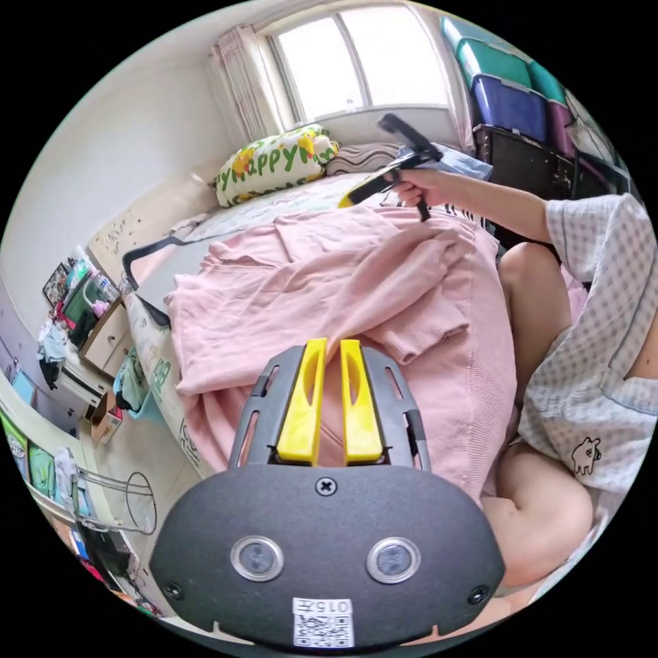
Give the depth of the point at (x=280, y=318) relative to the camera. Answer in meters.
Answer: Approximately 0.304 metres.
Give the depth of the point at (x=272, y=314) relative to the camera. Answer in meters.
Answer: Approximately 0.319 metres.
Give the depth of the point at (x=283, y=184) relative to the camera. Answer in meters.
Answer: Approximately 1.346 metres.
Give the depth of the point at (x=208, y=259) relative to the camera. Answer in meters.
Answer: Approximately 0.590 metres.
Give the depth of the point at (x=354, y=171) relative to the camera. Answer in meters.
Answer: Approximately 1.252 metres.
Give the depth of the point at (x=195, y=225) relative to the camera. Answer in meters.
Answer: Approximately 1.368 metres.
